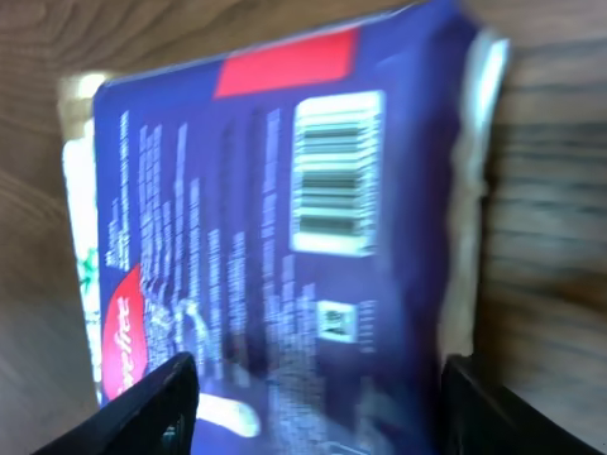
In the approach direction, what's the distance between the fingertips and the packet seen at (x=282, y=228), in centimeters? 1.0
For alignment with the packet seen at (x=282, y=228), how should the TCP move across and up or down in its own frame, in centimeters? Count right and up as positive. -0.7, 3.3
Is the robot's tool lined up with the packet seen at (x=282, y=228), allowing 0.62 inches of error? no
